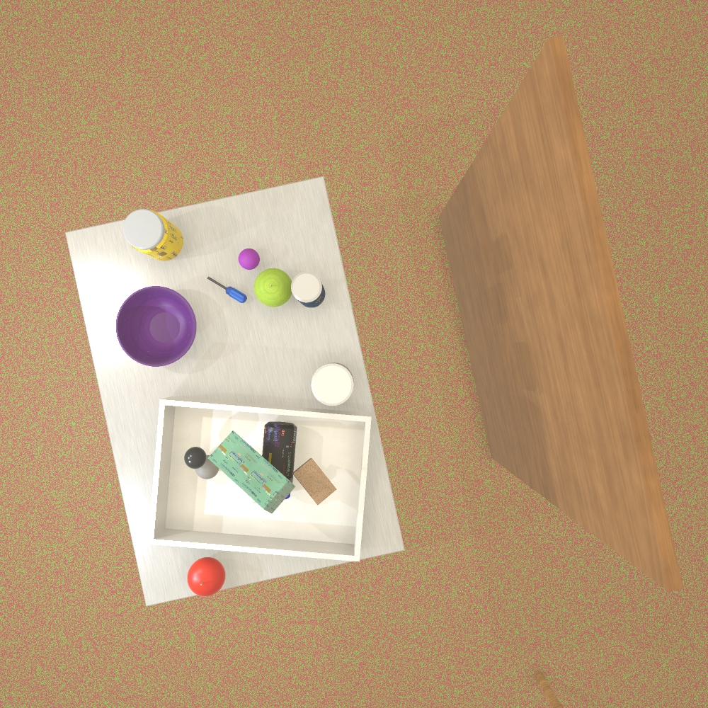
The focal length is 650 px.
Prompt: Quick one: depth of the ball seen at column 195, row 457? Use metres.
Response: 1.17

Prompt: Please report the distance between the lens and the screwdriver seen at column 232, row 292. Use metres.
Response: 1.23

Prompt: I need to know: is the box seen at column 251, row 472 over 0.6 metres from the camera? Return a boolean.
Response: True

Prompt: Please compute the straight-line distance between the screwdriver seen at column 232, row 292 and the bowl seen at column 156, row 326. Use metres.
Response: 0.16

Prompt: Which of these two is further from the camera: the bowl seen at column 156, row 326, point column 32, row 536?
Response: point column 32, row 536

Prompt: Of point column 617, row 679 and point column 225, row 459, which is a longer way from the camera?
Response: point column 617, row 679

